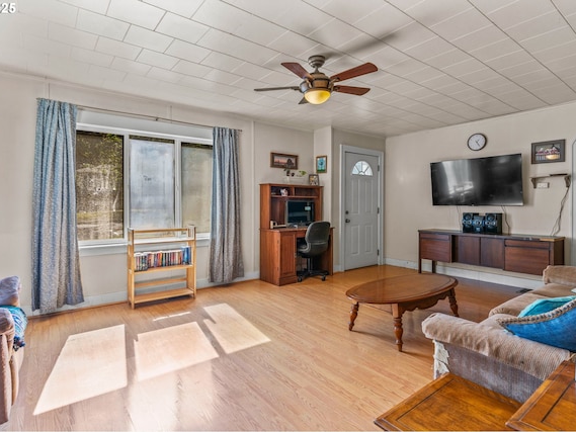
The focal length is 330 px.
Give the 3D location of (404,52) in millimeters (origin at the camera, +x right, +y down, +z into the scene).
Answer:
(1022, -1437, 2832)

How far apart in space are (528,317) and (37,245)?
424cm

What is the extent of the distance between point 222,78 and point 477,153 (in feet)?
13.5

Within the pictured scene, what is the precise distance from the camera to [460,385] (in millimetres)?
1383

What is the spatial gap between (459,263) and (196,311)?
4.23m

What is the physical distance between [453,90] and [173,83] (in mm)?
3204

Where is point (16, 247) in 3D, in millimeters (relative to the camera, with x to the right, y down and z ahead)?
(-2848, 331, 3467)

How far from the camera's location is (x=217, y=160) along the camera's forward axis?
15.5 feet

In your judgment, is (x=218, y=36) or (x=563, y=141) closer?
(x=218, y=36)

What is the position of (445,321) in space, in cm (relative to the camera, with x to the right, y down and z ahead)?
(76, 50, 154)

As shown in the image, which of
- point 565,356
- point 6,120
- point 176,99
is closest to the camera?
point 565,356

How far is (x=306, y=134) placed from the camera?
5.86 m

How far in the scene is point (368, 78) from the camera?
340 cm

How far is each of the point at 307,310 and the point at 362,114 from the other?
293cm

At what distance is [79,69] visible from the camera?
3.24 metres

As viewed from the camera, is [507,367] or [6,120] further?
[6,120]

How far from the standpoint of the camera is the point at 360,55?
2884 millimetres

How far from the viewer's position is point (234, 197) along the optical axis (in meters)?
4.87

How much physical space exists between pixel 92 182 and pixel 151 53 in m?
1.94

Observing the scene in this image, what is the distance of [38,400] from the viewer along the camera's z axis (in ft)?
6.81

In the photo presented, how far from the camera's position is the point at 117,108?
4019 mm

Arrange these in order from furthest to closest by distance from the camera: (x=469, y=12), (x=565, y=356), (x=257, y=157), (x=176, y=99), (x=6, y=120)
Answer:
1. (x=257, y=157)
2. (x=176, y=99)
3. (x=6, y=120)
4. (x=469, y=12)
5. (x=565, y=356)

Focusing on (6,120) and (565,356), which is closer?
(565,356)
